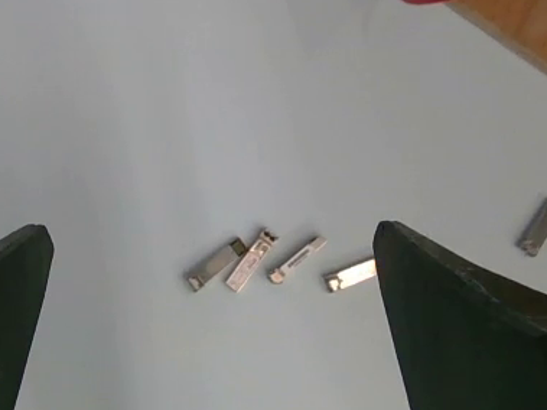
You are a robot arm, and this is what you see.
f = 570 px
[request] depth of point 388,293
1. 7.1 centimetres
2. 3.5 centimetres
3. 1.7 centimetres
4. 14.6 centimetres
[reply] 4
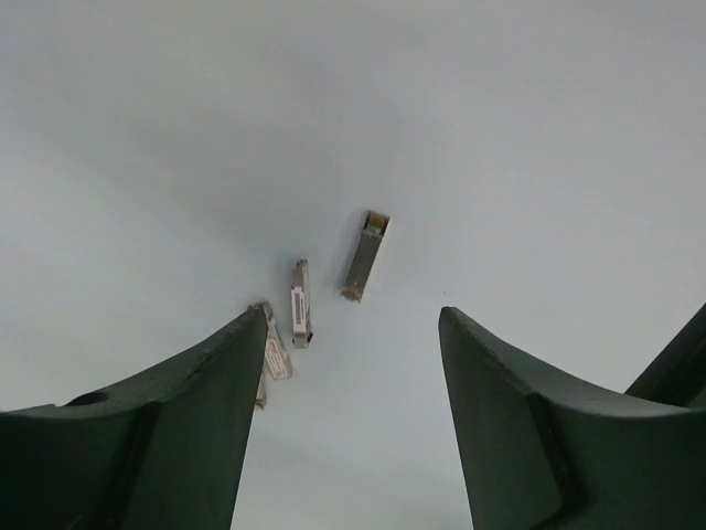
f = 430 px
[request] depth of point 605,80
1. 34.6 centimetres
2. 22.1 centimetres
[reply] 2
